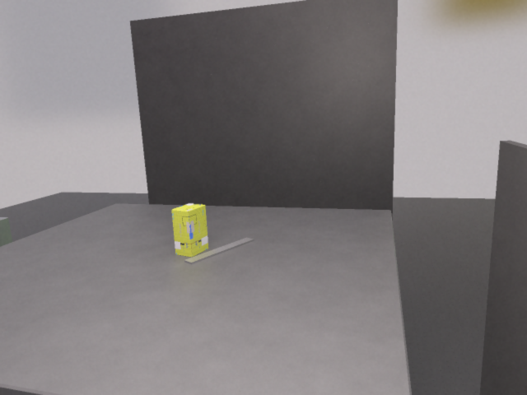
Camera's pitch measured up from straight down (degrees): 78
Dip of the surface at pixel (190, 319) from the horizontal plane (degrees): 0
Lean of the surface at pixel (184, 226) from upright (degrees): 0
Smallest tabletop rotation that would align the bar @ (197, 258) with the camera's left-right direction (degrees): 48
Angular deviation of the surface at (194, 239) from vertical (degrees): 0
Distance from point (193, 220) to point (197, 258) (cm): 6.4
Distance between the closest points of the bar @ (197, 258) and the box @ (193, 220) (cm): 0.7
